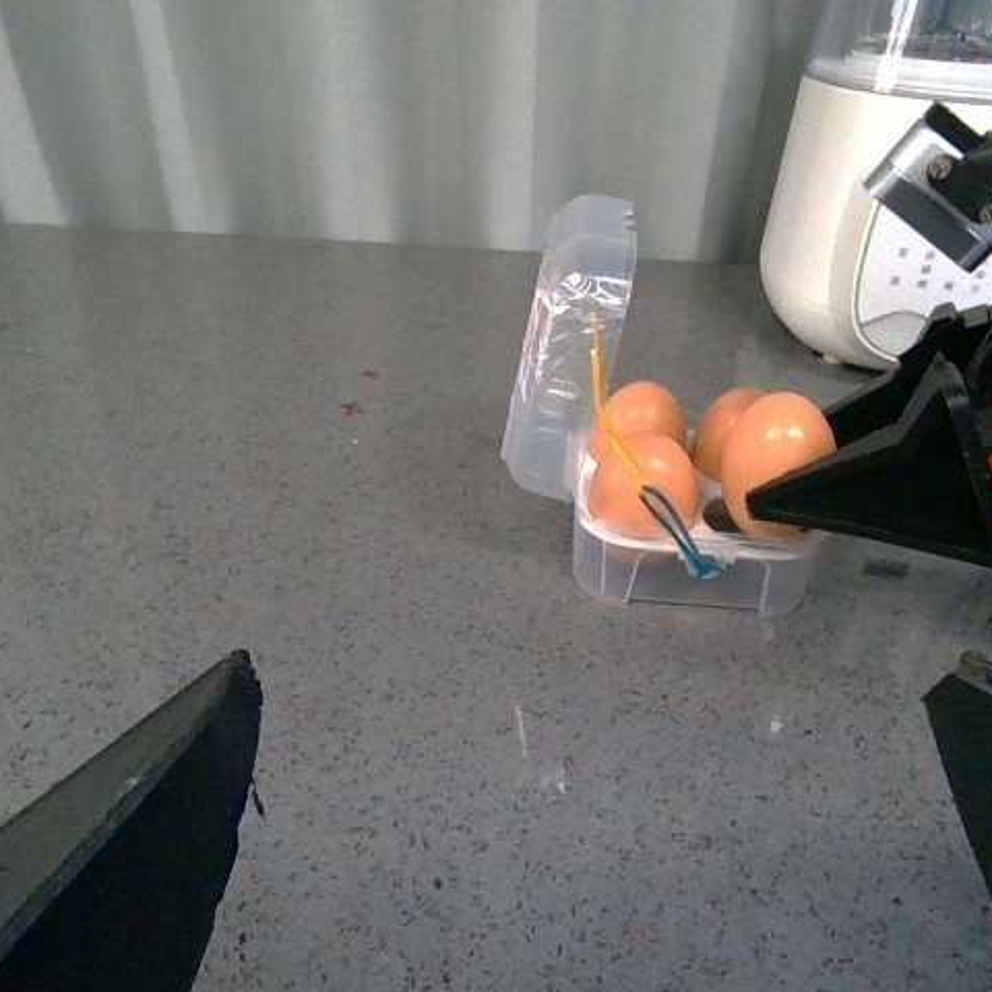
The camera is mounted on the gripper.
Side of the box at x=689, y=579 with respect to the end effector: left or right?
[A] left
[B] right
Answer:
B
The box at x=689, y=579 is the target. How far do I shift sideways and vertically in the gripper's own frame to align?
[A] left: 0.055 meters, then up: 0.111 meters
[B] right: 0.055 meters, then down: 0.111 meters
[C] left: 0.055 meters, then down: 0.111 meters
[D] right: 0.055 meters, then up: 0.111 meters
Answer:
B
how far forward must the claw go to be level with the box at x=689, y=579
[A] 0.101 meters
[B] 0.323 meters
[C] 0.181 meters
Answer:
C
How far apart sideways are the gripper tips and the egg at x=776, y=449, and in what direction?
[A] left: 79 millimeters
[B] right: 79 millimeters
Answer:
B
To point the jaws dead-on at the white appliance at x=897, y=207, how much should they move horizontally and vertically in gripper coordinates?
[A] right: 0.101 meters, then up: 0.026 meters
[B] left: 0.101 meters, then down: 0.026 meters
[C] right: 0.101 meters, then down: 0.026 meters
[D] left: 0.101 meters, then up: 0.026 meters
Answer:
A
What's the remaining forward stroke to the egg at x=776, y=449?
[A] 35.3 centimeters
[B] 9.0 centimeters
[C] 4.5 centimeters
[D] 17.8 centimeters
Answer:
D
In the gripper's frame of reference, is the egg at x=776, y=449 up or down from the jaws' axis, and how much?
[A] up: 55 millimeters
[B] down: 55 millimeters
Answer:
B
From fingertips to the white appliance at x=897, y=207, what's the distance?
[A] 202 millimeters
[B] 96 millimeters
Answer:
A
